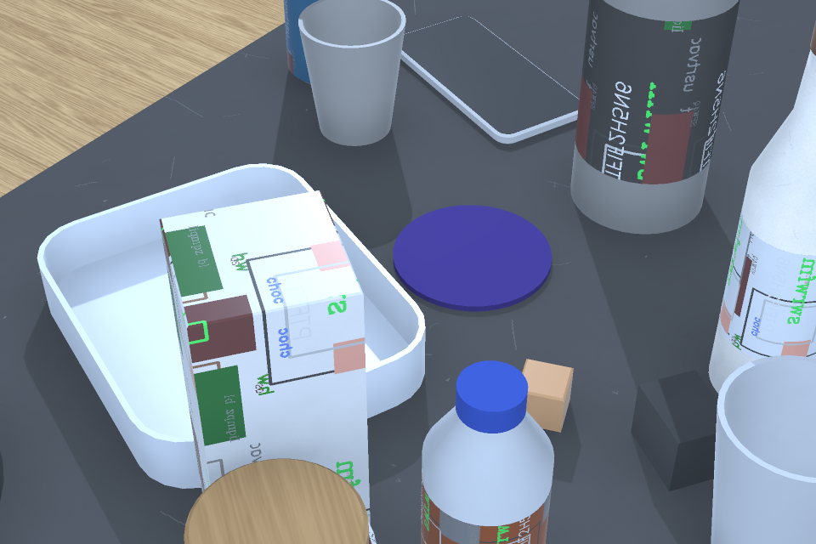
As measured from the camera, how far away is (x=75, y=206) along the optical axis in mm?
865

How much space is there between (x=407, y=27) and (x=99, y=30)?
1.543 metres

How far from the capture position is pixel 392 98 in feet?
2.979

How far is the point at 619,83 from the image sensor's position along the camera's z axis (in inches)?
30.70

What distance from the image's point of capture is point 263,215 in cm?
55.4

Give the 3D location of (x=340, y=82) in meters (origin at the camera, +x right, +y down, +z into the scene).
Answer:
(-0.045, -0.127, 0.877)

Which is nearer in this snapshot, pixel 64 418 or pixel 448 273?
pixel 64 418

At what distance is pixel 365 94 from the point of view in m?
0.885

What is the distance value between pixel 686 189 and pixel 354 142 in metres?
0.234

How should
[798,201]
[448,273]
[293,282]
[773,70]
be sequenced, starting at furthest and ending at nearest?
[773,70] > [448,273] > [798,201] > [293,282]

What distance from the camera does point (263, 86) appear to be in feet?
3.206

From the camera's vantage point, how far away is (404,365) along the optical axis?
71.1cm

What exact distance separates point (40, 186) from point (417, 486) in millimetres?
364

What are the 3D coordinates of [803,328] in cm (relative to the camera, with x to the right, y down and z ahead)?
(20.6, 2.9, 67.8)

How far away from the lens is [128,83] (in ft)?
7.573

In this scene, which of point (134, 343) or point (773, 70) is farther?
point (773, 70)

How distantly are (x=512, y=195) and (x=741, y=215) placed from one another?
0.747ft
